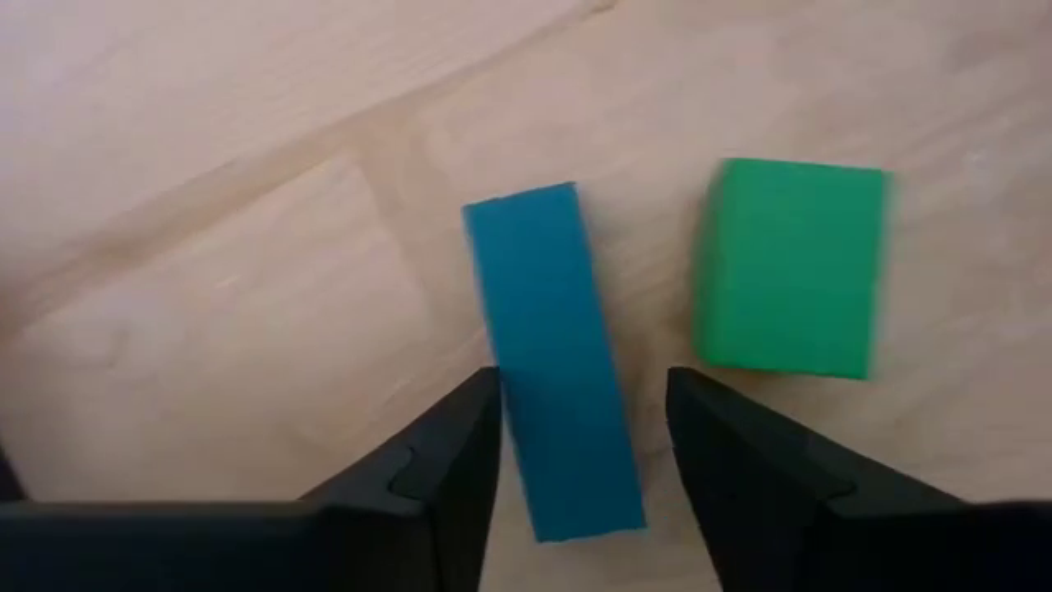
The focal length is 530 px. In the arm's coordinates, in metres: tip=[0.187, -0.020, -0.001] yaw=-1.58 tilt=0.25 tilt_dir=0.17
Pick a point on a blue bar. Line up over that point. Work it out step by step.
Blue bar: pixel (551, 352)
Spot straight below the gripper: (579, 394)
Gap right in the image ≈ -0.006 m
Gap up in the image ≈ 0.009 m
Image right, in the arm's axes = (cos(yaw), sin(yaw)) = (cos(-1.58), sin(-1.58)) = (-0.009, -1.000)
Image up, in the arm's axes = (-sin(yaw), cos(yaw)) = (1.000, -0.009)
Move = gap right × image right + gap up × image up = -0.006 × (-0.009, -1.000) + 0.009 × (1.000, -0.009) = (0.009, 0.006) m
Goal = tip + move = (0.187, -0.020) + (0.009, 0.006) = (0.196, -0.014) m
Distance to move = √(0.009² + 0.006²) = 0.011 m
Lined up before the move (within 0.02 m)? 0.011 < 0.02, so yes
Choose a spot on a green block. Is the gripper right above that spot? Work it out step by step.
Green block: pixel (789, 265)
Spot straight below the gripper: (579, 394)
Gap right in the image ≈ 0.038 m
Gap up in the image ≈ 0.026 m
Image right, in the arm's axes = (cos(yaw), sin(yaw)) = (cos(-1.58), sin(-1.58)) = (-0.009, -1.000)
Image up, in the arm's axes = (-sin(yaw), cos(yaw)) = (1.000, -0.009)
Move = gap right × image right + gap up × image up = 0.038 × (-0.009, -1.000) + 0.026 × (1.000, -0.009) = (0.026, -0.038) m
Goal = tip + move = (0.187, -0.020) + (0.026, -0.038) = (0.213, -0.058) m
Distance to move = √(0.026² + (-0.038)²) = 0.046 m
Lined up (within 0.02 m)? 0.046 ≥ 0.02, so no
